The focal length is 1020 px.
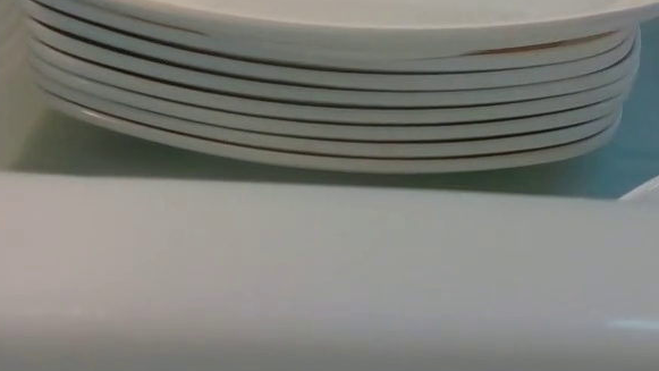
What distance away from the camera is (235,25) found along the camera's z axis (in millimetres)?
332

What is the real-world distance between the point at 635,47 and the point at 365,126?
0.343 ft

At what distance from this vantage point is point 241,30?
1.091ft

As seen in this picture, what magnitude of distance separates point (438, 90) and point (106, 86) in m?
0.114

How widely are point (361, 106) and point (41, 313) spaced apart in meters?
0.236

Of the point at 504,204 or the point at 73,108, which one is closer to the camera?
the point at 504,204

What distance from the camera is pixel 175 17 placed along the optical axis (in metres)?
0.336

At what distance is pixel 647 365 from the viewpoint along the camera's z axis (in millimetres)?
117

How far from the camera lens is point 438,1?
0.417 m

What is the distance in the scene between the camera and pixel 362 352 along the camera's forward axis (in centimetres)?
12.0

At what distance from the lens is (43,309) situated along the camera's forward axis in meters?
0.124

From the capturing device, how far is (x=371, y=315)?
12.0cm

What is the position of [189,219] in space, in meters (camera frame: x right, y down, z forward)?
(-0.017, 0.004, 0.132)

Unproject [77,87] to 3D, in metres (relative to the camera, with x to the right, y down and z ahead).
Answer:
(-0.086, -0.034, 0.371)

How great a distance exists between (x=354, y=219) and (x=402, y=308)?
1.5cm

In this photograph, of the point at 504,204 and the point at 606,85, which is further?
the point at 606,85

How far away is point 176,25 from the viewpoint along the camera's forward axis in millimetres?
339

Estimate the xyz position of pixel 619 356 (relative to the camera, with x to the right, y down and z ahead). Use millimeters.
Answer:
(34, 20, 117)

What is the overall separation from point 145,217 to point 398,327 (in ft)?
0.117
